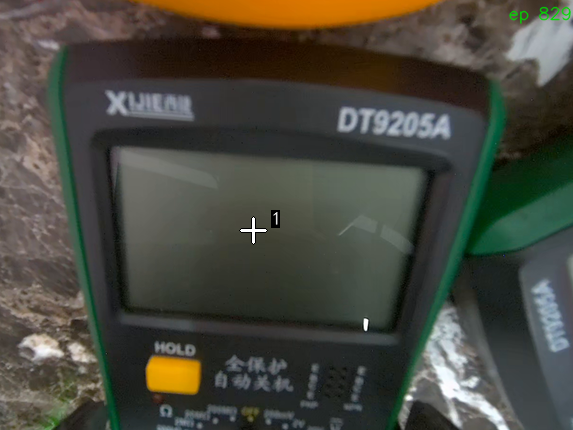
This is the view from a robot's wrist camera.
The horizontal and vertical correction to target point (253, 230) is 0 centimetres left and 6 centimetres up.
